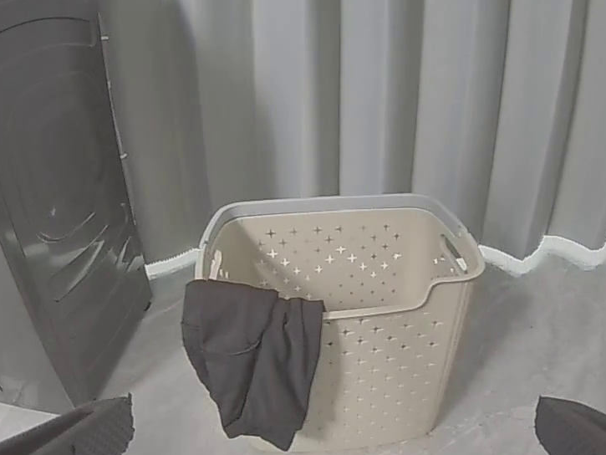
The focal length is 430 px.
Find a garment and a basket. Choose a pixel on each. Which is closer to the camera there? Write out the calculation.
Garment: pixel (253, 347), depth ~ 47.9 cm
Basket: pixel (393, 267), depth ~ 78.2 cm
Comparison: 47.9 < 78.2
Answer: garment
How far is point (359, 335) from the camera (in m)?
0.542
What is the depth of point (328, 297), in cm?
80.5
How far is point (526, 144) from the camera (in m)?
1.024
